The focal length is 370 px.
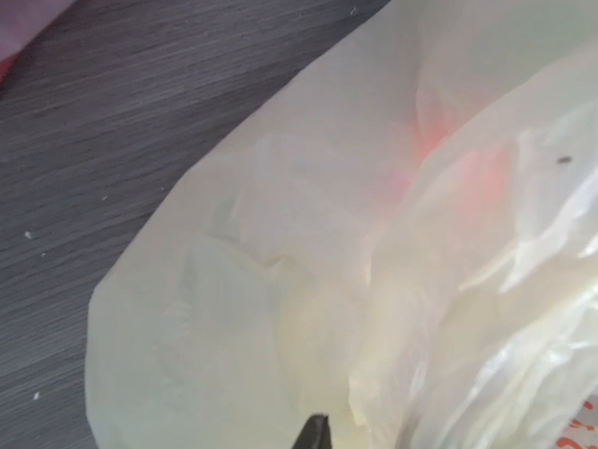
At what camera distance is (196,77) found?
201mm

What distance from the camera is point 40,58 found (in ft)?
0.658

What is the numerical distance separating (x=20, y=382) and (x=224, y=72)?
17.2 cm

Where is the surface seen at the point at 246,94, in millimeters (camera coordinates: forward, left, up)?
(201, 25, 64)

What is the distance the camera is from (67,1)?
173 mm

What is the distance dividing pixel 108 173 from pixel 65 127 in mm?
27

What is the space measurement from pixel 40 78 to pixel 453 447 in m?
0.226

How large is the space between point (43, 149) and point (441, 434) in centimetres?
21.0

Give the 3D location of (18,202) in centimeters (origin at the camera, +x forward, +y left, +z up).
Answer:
(20.0, 12.8, 1.0)

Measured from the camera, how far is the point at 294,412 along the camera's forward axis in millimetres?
192

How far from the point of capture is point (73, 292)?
20.1 centimetres

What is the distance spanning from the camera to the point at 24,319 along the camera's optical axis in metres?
0.201

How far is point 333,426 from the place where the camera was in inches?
7.17

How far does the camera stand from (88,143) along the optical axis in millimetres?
200

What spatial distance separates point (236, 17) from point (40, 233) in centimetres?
13.8

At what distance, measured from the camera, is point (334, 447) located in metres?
0.177

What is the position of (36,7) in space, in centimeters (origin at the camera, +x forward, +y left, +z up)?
(16.4, 9.8, 7.8)

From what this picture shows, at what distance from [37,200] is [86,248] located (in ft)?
0.097
